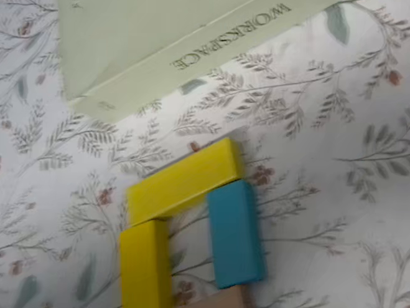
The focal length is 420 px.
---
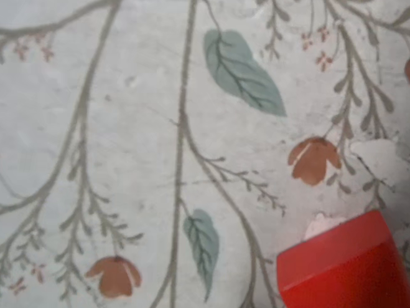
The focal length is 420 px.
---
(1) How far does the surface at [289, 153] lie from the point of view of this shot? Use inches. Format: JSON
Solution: {"result_in": 4.1}
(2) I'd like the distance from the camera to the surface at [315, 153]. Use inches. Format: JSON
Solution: {"result_in": 4.0}
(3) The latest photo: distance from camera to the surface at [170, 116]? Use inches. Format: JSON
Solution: {"result_in": 4.1}
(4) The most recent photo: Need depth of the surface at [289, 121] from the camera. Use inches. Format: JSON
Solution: {"result_in": 4.0}
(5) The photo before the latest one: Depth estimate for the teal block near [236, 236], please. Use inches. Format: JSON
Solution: {"result_in": 10.8}
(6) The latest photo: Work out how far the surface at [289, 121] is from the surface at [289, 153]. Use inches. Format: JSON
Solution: {"result_in": 0.3}
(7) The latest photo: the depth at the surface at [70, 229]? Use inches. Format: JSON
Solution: {"result_in": 4.6}
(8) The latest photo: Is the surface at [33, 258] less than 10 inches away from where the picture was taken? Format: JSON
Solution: {"result": true}
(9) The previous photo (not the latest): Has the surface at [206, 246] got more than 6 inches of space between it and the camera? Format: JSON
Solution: {"result": true}
